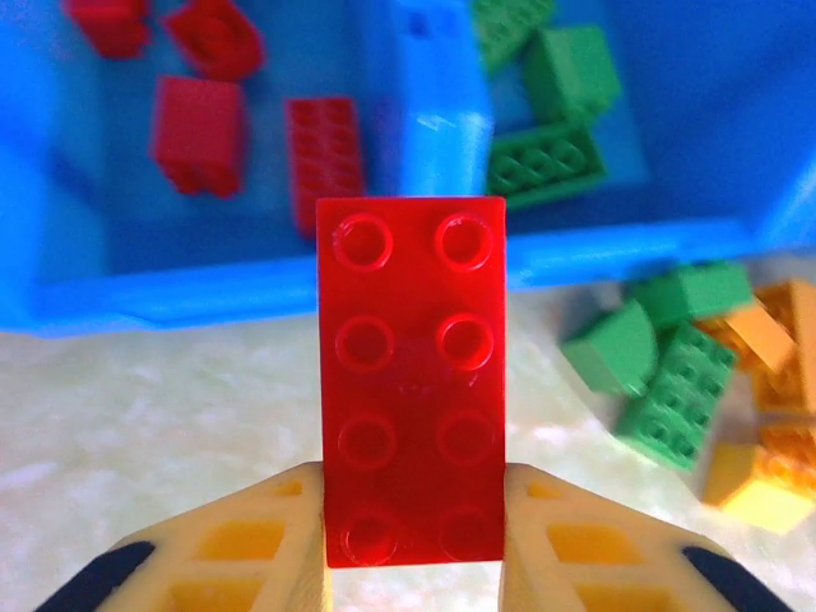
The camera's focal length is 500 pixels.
Prompt: Quick one: is the green brick @ (667, 423) under 0.6 in wide?
Response: No

Prompt: How long is the small red plastic brick @ (409, 267) please? [inches]
Response: Looks like 2.4 in.

Prompt: Jaw opening for the small red plastic brick @ (409, 267)? [inches]
Response: Around 1.2 in across.

